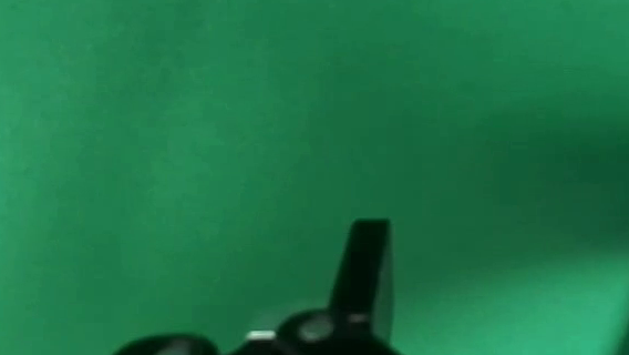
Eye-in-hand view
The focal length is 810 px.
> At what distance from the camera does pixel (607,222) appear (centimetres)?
17.5 cm.
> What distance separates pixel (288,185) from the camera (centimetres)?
Approximately 19.2 cm.
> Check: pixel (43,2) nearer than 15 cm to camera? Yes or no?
No
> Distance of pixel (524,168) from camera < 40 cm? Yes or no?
Yes
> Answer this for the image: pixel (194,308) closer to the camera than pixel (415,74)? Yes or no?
No
